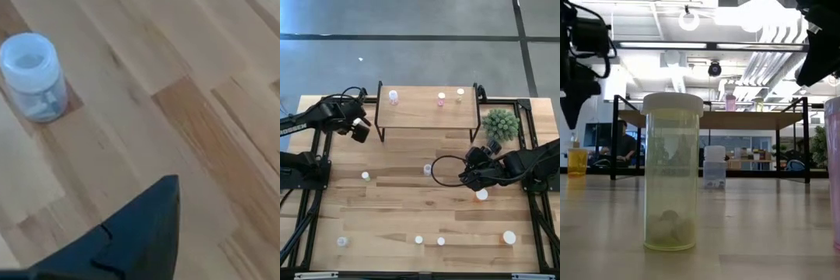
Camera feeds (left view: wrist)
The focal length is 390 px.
- less depth (the spot at pixel (132,265) vs the spot at pixel (77,203)): spot at pixel (132,265)
- sensor-to-spot at pixel (101,84) distance (mm): 300
- sensor-to-spot at pixel (125,137) distance (mm): 286
- the spot at pixel (258,117) distance from the spot at pixel (182,162) (mm): 74
